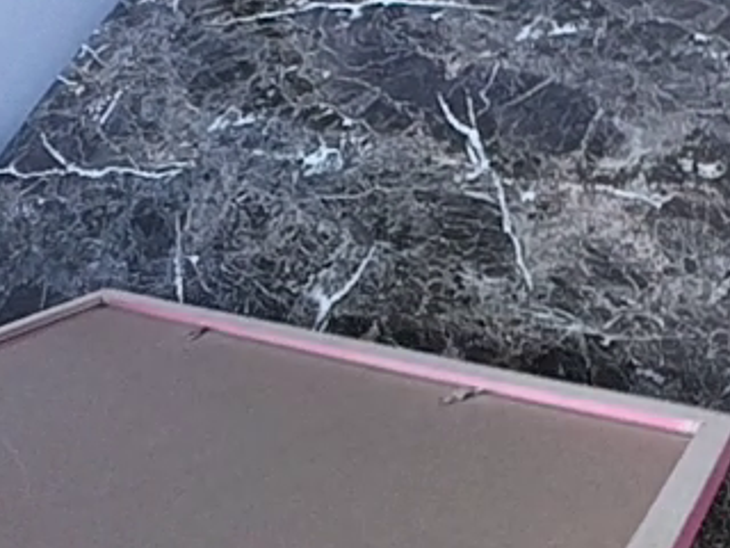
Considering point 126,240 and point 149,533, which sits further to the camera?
point 126,240

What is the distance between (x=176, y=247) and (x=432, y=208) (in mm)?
196

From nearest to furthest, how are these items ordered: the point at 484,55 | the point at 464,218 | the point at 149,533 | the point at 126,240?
the point at 149,533 < the point at 464,218 < the point at 484,55 < the point at 126,240

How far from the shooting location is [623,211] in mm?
427

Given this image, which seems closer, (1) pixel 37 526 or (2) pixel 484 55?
(1) pixel 37 526

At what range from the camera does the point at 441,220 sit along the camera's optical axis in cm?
47.5

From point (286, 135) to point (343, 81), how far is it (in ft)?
0.197

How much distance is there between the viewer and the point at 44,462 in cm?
30.5

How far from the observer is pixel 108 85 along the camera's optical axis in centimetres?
71.9

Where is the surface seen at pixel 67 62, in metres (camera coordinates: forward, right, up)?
(0.833, -0.341, 0.243)

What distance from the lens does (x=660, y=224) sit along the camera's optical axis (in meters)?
0.414

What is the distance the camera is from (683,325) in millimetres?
380

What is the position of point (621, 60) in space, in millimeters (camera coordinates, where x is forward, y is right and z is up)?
(481, 166, 142)

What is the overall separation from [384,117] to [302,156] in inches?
2.54

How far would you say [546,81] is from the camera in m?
0.497

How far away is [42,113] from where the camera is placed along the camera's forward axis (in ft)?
2.462

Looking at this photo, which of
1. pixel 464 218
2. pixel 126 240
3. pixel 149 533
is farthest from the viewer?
pixel 126 240

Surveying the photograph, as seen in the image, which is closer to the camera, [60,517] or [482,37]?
[60,517]

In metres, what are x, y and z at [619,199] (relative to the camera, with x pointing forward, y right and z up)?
(0.432, 0.146, 0.044)

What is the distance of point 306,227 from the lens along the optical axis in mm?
518

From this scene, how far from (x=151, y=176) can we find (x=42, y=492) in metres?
0.372

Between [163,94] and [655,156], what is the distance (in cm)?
42.9

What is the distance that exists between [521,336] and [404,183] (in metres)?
0.139
